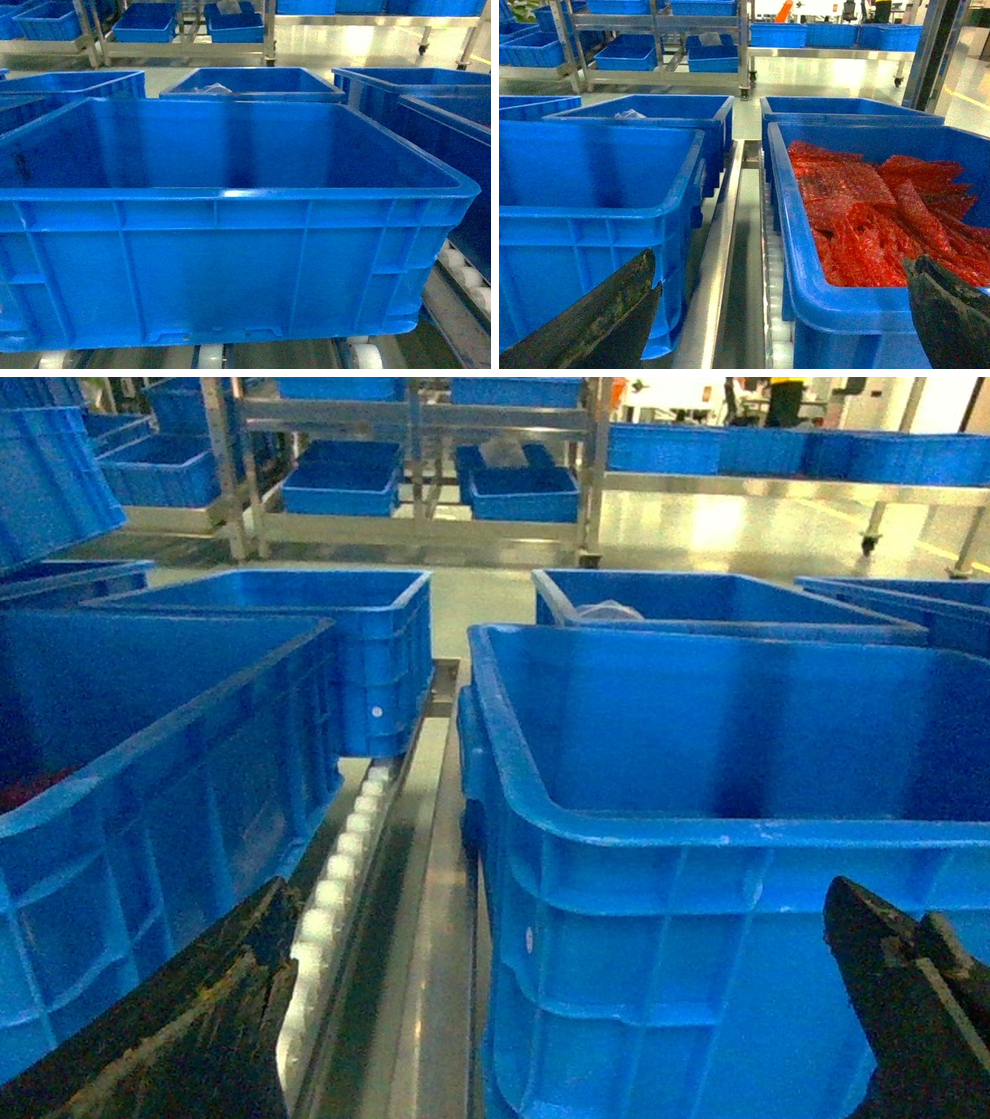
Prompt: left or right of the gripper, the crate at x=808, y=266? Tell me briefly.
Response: The crate at x=808, y=266 is positioned to the gripper's right.

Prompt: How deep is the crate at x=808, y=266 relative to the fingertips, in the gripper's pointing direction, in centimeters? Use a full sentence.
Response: The remaining forward travel before the fingers are even with the crate at x=808, y=266 is 5.8 cm.

